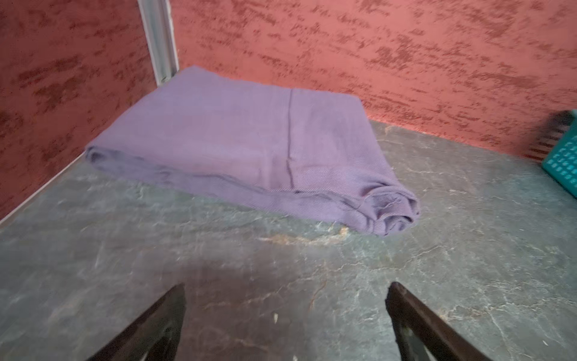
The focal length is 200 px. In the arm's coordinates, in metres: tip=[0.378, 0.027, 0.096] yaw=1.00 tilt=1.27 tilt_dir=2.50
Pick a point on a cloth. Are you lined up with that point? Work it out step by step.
Cloth: pixel (273, 148)
Where the gripper would land, going straight down: (262, 334)
Error right in the picture ≈ -0.003 m
Error up in the picture ≈ 0.188 m
Picture right, in the arm's axes = (cos(yaw), sin(yaw)) = (cos(1.00), sin(1.00)) = (0.540, 0.841)
Picture up, in the arm's axes = (-sin(yaw), cos(yaw)) = (-0.841, 0.540)
Move = error right × picture right + error up × picture up = -0.003 × (0.540, 0.841) + 0.188 × (-0.841, 0.540) = (-0.160, 0.099) m
New position = tip + move = (0.378, 0.027) + (-0.160, 0.099) = (0.218, 0.126) m
Distance to move = √((-0.160)² + 0.099²) = 0.188 m
Lined up (within 0.02 m)? 0.188 ≥ 0.02, so no
